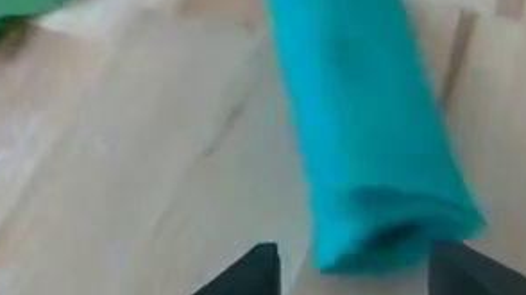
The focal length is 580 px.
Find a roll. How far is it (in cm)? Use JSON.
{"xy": [373, 222], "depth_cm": 13.7}
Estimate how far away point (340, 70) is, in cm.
15.2
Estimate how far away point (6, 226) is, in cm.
17.1
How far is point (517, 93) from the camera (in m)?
0.189
